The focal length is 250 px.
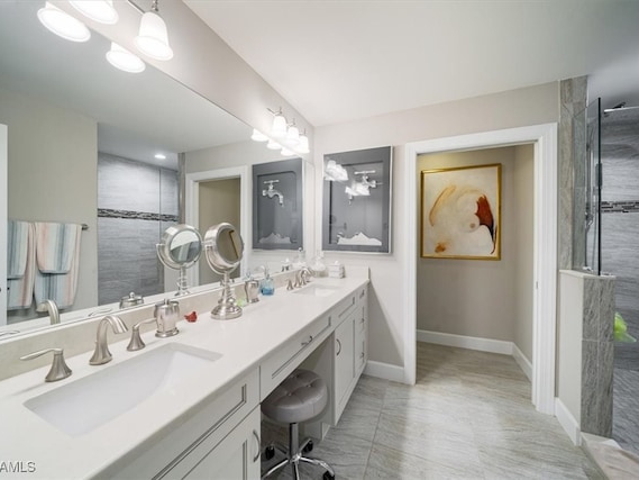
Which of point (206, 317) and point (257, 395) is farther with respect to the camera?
point (206, 317)

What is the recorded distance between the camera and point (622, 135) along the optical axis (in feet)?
7.68

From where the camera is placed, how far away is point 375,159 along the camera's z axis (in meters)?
2.28

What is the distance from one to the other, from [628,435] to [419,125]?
254 cm

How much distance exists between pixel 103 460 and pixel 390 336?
216 centimetres

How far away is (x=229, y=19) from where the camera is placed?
1307 millimetres

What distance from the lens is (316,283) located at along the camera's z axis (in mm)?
2208

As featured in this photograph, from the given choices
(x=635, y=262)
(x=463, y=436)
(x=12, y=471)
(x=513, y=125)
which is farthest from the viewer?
(x=635, y=262)

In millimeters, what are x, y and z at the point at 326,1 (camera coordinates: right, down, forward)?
(32, -1134, 1202)

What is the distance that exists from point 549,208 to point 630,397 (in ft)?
5.36

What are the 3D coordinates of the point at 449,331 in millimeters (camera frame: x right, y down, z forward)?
(1521, 1066, 2960)

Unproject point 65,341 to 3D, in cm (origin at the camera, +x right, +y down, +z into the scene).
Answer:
(-84, 33, 82)

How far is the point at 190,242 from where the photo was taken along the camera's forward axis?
1.27 meters

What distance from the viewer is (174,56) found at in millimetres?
1185

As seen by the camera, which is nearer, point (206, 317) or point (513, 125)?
point (206, 317)

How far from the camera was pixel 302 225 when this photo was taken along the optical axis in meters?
2.41

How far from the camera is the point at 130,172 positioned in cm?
109

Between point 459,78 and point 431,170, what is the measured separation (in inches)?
50.3

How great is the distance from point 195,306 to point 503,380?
2.61 meters

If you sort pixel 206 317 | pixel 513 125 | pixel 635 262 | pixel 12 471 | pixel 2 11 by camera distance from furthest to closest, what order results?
1. pixel 635 262
2. pixel 513 125
3. pixel 206 317
4. pixel 2 11
5. pixel 12 471

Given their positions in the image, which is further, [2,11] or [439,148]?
[439,148]

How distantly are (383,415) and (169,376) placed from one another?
1.54 metres

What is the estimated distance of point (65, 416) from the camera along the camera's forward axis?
2.19ft
